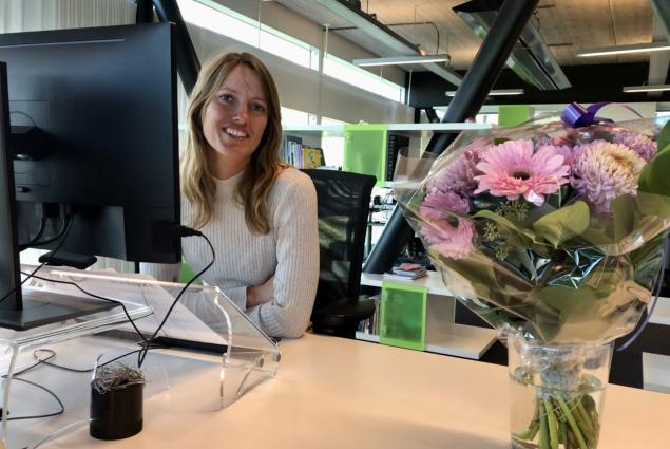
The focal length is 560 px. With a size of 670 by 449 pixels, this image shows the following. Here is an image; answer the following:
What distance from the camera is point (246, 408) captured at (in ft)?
3.00

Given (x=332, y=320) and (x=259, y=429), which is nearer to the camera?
(x=259, y=429)

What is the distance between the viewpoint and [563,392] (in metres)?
0.70

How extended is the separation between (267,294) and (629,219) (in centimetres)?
106

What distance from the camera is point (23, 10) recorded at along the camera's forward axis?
3865mm

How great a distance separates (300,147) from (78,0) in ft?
6.69

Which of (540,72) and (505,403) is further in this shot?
(540,72)

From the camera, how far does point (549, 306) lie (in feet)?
2.17

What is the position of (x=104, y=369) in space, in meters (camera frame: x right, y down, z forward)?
(-0.35, 0.22, 0.84)

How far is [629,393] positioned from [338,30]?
744 centimetres

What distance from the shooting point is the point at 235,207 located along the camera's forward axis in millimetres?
1603

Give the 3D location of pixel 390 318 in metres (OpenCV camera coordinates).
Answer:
(0.38, 0.63, 3.75)

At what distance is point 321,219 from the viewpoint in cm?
211

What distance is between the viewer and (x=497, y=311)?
2.38 feet

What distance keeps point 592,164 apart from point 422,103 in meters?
10.3

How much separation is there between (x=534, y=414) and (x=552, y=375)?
0.19ft

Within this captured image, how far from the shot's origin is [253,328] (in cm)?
106

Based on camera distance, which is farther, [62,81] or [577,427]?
[62,81]

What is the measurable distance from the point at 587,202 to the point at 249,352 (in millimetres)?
674

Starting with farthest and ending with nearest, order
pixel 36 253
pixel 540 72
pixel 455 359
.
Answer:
pixel 540 72
pixel 36 253
pixel 455 359

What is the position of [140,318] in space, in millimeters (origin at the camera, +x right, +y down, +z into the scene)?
(-375, 181, 1076)

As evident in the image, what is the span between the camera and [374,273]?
4113mm

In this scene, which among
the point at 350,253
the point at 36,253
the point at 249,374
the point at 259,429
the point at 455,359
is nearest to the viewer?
the point at 259,429
